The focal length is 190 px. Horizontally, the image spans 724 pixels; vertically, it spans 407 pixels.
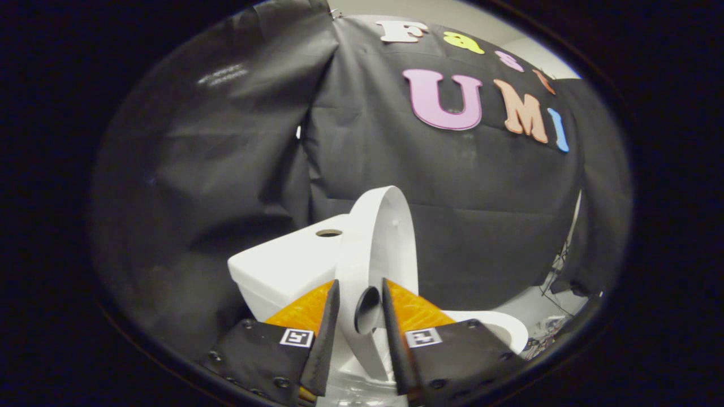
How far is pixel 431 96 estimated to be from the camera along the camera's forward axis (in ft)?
1.712

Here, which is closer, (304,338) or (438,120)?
(304,338)

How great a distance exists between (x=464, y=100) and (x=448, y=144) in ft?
0.794

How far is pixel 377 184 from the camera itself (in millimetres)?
605

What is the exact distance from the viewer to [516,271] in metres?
0.630

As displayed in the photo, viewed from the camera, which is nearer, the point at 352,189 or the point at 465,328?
the point at 465,328

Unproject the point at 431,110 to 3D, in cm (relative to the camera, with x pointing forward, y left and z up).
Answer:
(53.6, -22.8, 40.6)

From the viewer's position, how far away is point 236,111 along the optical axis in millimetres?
267

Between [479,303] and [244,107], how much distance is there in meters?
1.212

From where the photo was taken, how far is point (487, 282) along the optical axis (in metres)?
0.647

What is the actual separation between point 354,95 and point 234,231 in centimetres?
61.8

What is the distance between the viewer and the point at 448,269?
644mm

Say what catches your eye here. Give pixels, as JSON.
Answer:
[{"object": "tank", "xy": [288, 263]}, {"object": "raised toilet lid", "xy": [378, 243]}]

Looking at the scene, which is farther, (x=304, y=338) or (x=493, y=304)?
(x=493, y=304)

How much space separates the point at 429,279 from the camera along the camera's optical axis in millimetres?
659

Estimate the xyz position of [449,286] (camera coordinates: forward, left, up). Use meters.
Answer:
(0.660, -0.347, -0.361)

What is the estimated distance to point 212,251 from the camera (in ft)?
0.759

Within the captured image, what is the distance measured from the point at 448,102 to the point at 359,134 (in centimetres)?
36.4
